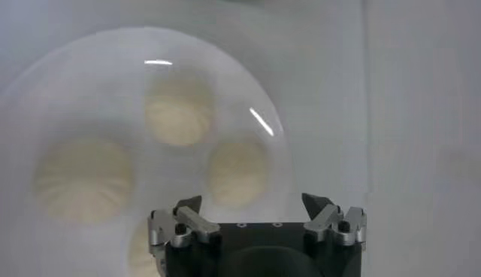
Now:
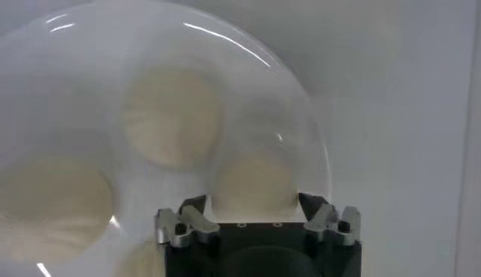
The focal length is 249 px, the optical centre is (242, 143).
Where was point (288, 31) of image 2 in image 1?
[253, 58]
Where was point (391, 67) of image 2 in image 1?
[320, 86]
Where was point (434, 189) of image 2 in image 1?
[353, 171]
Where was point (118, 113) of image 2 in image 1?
[137, 108]
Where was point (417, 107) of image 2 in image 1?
[338, 114]
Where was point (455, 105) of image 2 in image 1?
[360, 113]
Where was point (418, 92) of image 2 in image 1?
[337, 104]
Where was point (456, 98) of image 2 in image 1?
[360, 109]
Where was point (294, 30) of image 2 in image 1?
[258, 58]
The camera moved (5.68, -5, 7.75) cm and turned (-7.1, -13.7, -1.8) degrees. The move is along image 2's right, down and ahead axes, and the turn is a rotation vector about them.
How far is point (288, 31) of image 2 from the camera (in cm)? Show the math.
Match in image 1: (253, 58)
Lens distortion: small
With the camera's turn undone = (253, 58) rotated by (7.1, 13.7, 1.8) degrees = (320, 19)
Shift in x = 320 − 288 = 32 px
Pixels from centre = 320 − 242 = 78 px
Depth = (focal length × move right − pixels from centre × move ahead) / shift = (249 × 5.68 − 78 × 7.75) / 32 = (1414.32 − 604.5) / 32 = 809.82 / 32 = 25.3 cm
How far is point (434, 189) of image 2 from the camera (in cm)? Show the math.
Match in image 1: (353, 171)
Lens distortion: small
With the camera's turn undone = (353, 171) rotated by (7.1, 13.7, 1.8) degrees = (433, 147)
Shift in y = 147 − 189 = -42 px
Pixels from centre = 147 − 143 = 4 px
Depth = (focal length × move down − pixels from centre × move ahead) / shift = (249 × (-5) − 4 × 7.75) / (-42) = (-1245 − 31) / (-42) = -1276 / (-42) = 30.4 cm
